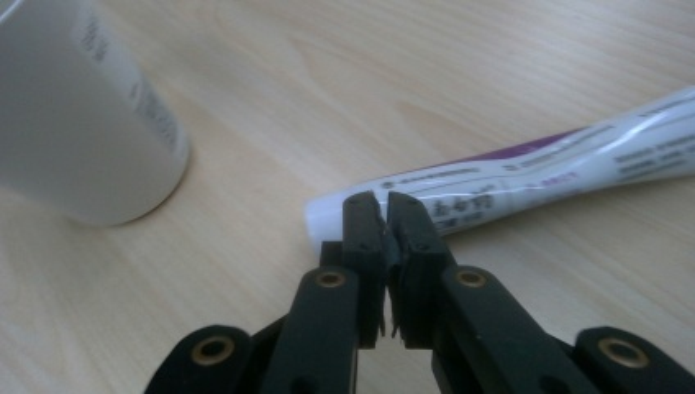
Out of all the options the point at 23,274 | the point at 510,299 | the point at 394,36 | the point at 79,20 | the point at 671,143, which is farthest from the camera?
the point at 394,36

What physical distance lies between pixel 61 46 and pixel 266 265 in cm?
10.4

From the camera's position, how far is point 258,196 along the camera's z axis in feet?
0.567

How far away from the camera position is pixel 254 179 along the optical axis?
177mm

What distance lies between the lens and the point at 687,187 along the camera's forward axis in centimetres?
15.4

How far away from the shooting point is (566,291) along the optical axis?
141 mm

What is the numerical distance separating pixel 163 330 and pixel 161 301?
0.042 feet

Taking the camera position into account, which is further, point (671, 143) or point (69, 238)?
point (69, 238)

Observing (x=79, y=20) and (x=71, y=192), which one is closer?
(x=79, y=20)

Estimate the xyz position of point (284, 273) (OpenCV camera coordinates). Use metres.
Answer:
(-0.027, 0.033, 0.155)

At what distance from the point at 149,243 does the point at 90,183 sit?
0.039 meters

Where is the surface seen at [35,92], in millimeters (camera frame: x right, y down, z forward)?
(-94, -32, 106)

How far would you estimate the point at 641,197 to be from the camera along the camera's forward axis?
6.07 inches

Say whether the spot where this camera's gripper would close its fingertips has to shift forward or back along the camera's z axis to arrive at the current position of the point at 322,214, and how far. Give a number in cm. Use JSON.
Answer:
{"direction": "forward", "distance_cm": 2.1}

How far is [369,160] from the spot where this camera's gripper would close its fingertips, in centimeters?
6.9

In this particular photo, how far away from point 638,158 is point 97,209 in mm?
226

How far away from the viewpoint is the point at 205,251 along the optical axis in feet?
0.534

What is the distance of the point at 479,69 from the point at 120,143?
17.7 cm

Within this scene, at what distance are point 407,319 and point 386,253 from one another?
15 millimetres

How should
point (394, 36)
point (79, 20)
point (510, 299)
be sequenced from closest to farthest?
1. point (510, 299)
2. point (79, 20)
3. point (394, 36)

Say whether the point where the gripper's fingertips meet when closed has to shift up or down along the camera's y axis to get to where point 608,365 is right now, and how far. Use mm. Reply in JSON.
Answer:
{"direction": "down", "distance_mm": 17}

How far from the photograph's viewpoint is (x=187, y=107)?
0.202 meters

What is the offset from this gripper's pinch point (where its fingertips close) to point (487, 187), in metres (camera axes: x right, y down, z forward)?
(0.045, -0.012, 0.024)

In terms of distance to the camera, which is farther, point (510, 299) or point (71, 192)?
point (71, 192)

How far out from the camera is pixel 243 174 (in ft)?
0.587

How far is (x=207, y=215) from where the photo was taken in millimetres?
171

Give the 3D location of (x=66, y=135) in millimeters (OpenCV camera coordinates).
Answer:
(-96, -22, 122)
